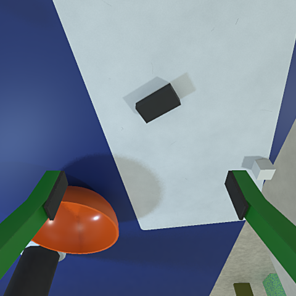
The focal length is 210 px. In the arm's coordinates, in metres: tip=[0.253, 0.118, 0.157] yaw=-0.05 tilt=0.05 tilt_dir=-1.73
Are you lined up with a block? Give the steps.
Block: pixel (158, 103)
Spot straight below the gripper: (146, 102)
Error right in the picture ≈ 0.012 m
Error up in the picture ≈ -0.001 m
Picture right, in the arm's axes = (cos(yaw), sin(yaw)) = (cos(-0.05), sin(-0.05)) = (0.999, -0.050)
Picture up, in the arm's axes = (-sin(yaw), cos(yaw)) = (0.050, 0.999)
Move = error right × picture right + error up × picture up = 0.012 × (0.999, -0.050) + (-0.001) × (0.050, 0.999) = (0.012, -0.002) m
Target = tip + move = (0.253, 0.118) + (0.012, -0.002) = (0.265, 0.116) m
Length of the move = √(0.012² + (-0.002)²) = 0.012 m
Lined up (within 0.02 m)? 0.012 < 0.02, so yes
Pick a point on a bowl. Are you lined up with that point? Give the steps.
Bowl: pixel (80, 224)
Spot straight below the gripper: (146, 102)
Error right in the picture ≈ -0.114 m
Error up in the picture ≈ -0.231 m
Picture right, in the arm's axes = (cos(yaw), sin(yaw)) = (cos(-0.05), sin(-0.05)) = (0.999, -0.050)
Picture up, in the arm's axes = (-sin(yaw), cos(yaw)) = (0.050, 0.999)
Move = error right × picture right + error up × picture up = -0.114 × (0.999, -0.050) + (-0.231) × (0.050, 0.999) = (-0.125, -0.225) m
Target = tip + move = (0.253, 0.118) + (-0.125, -0.225) = (0.128, -0.107) m
Length of the move = √((-0.125)² + (-0.225)²) = 0.257 m
Lined up (within 0.02 m)? 0.257 ≥ 0.02, so no
